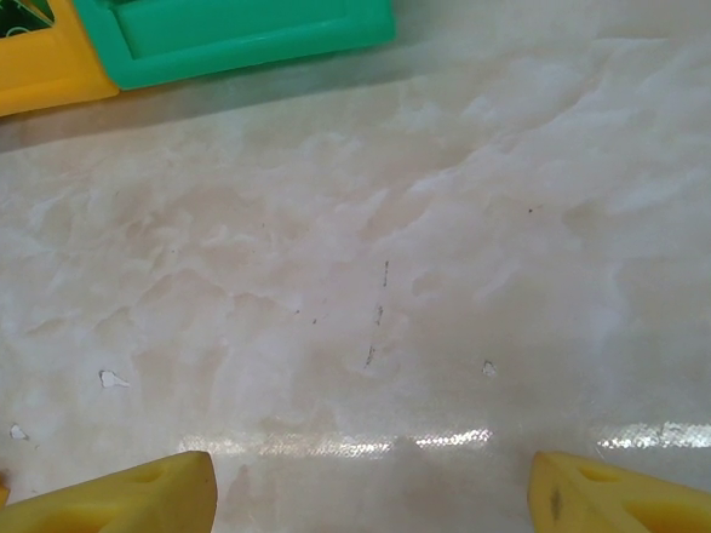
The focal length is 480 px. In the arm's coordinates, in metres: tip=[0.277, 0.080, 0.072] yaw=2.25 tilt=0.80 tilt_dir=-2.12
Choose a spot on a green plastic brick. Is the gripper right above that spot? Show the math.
Green plastic brick: at (149, 41)
Where the gripper would land: (436, 462)
Gap right in the image: about -0.096 m
Gap up in the image: about 0.155 m
Image right, in the arm's axes = (cos(yaw), sin(yaw)) = (cos(2.25), sin(2.25)) = (-0.628, 0.778)
Image up, in the arm's axes = (-sin(yaw), cos(yaw)) = (-0.778, -0.628)
Move = gap right * image right + gap up * image up = -0.096 * (-0.628, 0.778) + 0.155 * (-0.778, -0.628) = (-0.060, -0.172) m
New position = tip + move = (0.277, 0.080) + (-0.060, -0.172) = (0.217, -0.092) m
Distance to move = sqrt((-0.060)^2 + (-0.172)^2) = 0.182 m
Lined up (within 0.02 m)? 0.182 >= 0.02, so no
